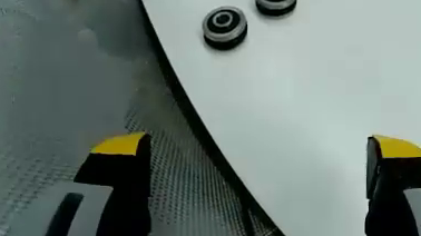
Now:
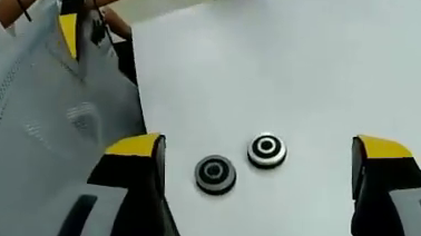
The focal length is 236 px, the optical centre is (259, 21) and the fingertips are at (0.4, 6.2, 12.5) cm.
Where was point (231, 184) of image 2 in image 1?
[241, 34]
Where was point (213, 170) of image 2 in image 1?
[222, 19]
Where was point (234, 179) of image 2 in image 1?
[245, 27]
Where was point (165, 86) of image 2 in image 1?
out of view
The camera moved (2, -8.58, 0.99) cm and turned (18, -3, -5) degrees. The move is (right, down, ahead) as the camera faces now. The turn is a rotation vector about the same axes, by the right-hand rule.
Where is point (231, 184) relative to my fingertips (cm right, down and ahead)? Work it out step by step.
In image 1: (241, 34)
Lens distortion: too large to triangulate
Estimated depth ≈ 19.3 cm
Right of the camera ≈ -2.8 cm
Down from the camera ≈ 16.3 cm
Offset = (right, down, depth) − fingertips = (-2.8, 16.3, 19.3) − (0.4, 6.2, 12.5) = (-3.2, 10.1, 6.8) cm
Between the fingers? no
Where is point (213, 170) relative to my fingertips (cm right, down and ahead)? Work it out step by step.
In image 1: (222, 19)
Lens distortion: too large to triangulate
Estimated depth ≈ 20.1 cm
Right of the camera ≈ -4.6 cm
Down from the camera ≈ 15.1 cm
Offset = (right, down, depth) − fingertips = (-4.6, 15.1, 20.1) − (0.4, 6.2, 12.5) = (-5.0, 8.9, 7.6) cm
Between the fingers? no
